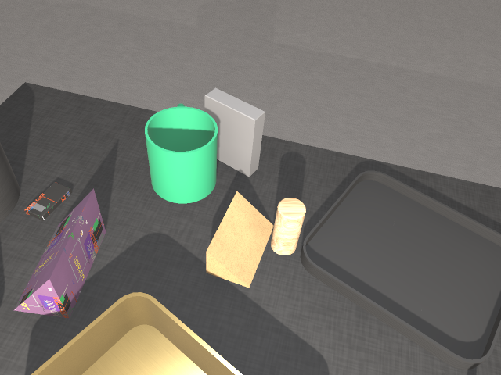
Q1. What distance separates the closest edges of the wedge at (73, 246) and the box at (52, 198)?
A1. 1.8 centimetres

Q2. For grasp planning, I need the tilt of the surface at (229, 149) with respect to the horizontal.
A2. 90 degrees

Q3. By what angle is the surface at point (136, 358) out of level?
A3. 0 degrees

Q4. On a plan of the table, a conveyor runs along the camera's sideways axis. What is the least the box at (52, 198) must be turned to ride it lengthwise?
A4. 66 degrees

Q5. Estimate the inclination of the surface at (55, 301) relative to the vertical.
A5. 0 degrees

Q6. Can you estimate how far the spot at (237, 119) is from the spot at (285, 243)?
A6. 15.9 centimetres

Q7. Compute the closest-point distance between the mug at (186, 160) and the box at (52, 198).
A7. 9.6 centimetres

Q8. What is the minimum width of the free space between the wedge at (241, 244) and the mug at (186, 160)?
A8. 4.4 centimetres

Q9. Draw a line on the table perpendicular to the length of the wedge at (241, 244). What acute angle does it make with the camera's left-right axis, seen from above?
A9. 14 degrees

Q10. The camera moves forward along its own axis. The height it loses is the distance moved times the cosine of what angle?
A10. 43 degrees

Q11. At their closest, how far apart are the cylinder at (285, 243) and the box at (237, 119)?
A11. 9.9 centimetres

